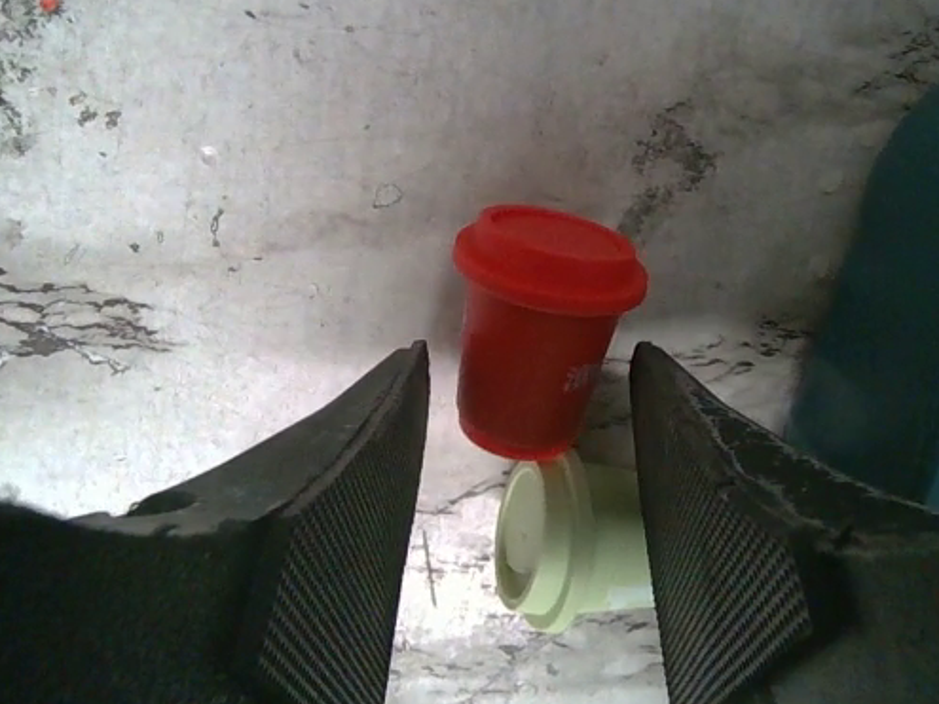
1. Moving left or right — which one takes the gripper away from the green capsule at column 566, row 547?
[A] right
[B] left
B
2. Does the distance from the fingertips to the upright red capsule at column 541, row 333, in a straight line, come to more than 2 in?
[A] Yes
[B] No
B
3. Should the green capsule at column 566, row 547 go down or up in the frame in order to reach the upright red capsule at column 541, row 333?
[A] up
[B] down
A
